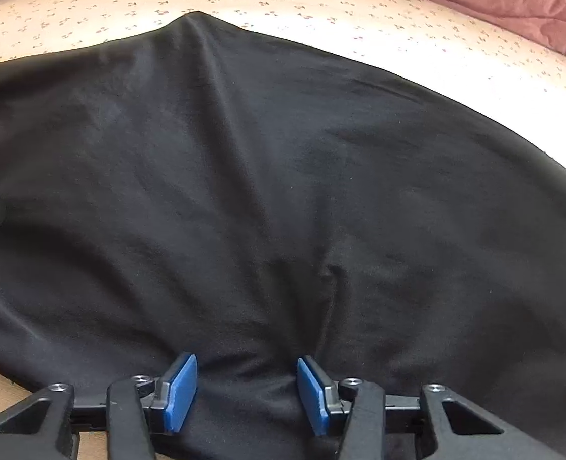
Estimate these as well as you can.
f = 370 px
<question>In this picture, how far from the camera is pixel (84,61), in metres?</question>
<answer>I'd say 0.240 metres.</answer>
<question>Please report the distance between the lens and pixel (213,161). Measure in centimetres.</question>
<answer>The camera is 18.9 centimetres from pixel (213,161).</answer>
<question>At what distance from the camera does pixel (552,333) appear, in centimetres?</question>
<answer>15.9 centimetres, roughly.</answer>
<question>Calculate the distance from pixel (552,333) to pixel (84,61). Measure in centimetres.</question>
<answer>That's roughly 36.0 centimetres.</answer>
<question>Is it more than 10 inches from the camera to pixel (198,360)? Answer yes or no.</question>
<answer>no</answer>
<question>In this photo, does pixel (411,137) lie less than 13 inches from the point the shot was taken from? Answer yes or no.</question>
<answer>yes</answer>
